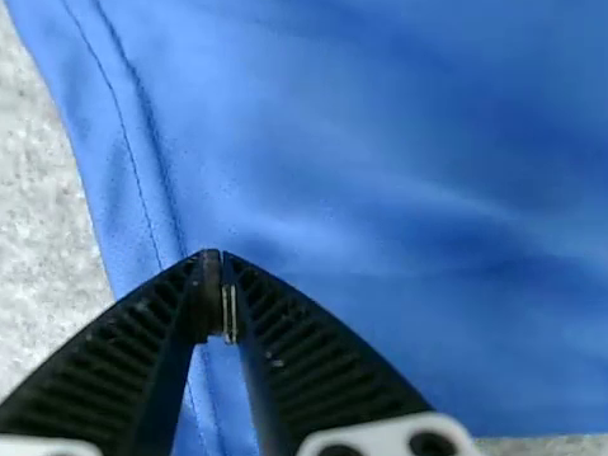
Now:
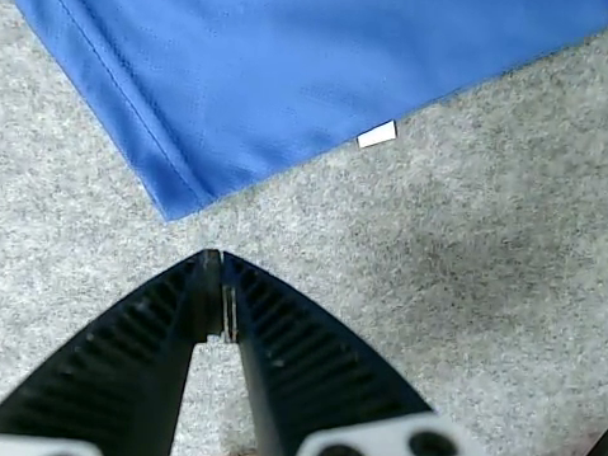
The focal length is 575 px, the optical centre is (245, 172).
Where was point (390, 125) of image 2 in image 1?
hidden
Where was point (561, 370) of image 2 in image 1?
out of view
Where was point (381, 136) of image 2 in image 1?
hidden
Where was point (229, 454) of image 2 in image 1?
out of view
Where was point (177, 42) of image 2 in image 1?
hidden
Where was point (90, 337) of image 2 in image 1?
on the gripper
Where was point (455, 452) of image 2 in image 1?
on the gripper
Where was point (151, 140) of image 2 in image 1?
hidden
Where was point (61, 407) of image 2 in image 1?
on the gripper
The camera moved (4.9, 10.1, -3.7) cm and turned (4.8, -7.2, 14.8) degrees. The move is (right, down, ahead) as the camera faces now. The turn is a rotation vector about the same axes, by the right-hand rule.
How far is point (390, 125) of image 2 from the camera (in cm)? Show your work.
In image 1: hidden, so can't triangulate
Estimated depth: about 21.0 cm
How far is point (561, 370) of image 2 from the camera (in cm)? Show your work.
In image 1: out of view, so can't triangulate
Estimated depth: about 25.4 cm
